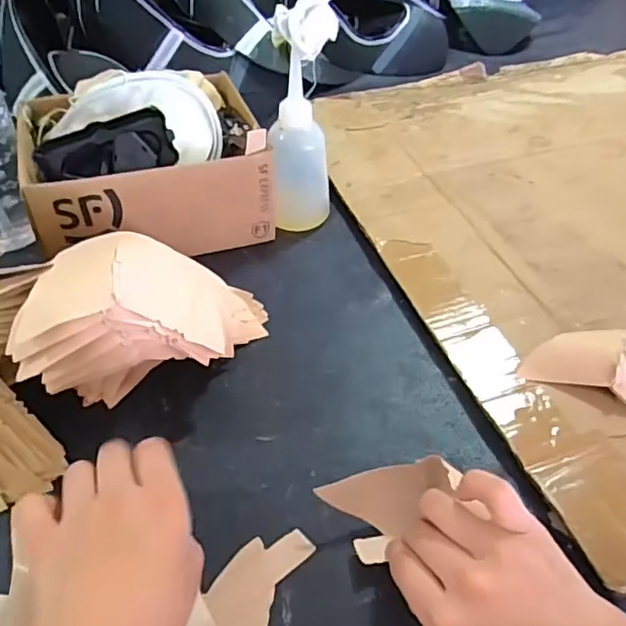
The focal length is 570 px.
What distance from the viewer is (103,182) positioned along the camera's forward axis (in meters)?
0.450

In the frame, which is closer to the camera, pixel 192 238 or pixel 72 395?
pixel 72 395

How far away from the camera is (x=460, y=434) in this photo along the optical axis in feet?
1.335

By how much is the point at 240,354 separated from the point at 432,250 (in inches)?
8.08

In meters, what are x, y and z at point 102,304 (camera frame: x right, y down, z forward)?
(-0.125, -0.005, 0.338)

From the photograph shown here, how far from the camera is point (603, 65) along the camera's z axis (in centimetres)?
81.2

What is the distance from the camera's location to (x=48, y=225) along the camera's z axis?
18.14 inches

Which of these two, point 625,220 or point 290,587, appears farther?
point 625,220

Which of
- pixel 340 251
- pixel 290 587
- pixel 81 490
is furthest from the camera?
pixel 340 251

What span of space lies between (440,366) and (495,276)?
0.360 ft

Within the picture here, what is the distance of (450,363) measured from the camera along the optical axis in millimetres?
445

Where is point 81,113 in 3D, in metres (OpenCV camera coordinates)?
(-0.207, -0.178, 0.505)

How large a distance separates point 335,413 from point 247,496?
8.9 cm

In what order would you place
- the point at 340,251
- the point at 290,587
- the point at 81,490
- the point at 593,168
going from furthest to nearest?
1. the point at 593,168
2. the point at 340,251
3. the point at 290,587
4. the point at 81,490

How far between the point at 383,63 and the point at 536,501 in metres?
0.655

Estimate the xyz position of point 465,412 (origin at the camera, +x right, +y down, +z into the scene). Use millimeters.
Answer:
(112, 73, 417)

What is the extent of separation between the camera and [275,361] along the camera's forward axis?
0.451 metres

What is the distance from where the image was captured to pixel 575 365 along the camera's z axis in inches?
16.21

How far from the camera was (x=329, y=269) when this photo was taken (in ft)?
1.729

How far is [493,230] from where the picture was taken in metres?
0.543

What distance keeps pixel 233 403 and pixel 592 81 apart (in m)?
0.677

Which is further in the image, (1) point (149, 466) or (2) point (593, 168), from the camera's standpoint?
(2) point (593, 168)

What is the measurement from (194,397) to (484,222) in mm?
323
